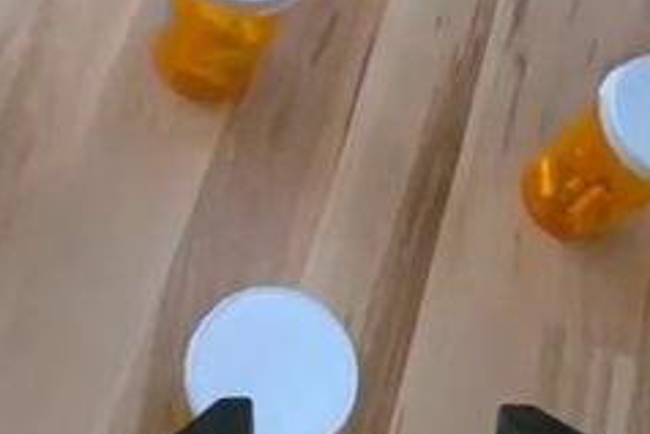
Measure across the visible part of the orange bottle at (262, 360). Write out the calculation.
Physical size ≈ 4.6 cm
Endpoints: (201, 319), (349, 418)
Size in pixels = √((349 − 201)² + (418 − 319)²) = 178 px
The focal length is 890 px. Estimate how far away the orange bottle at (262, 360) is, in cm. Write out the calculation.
Distance from the camera = focal length × physical size / size in pixels = 890 × 4.6 / 178 = 23.0 cm
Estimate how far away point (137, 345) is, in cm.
28.8
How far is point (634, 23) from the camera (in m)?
0.388
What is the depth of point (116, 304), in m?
0.290
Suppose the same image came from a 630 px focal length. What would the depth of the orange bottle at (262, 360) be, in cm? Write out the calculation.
Distance from the camera = focal length × physical size / size in pixels = 630 × 4.6 / 178 = 16.3 cm
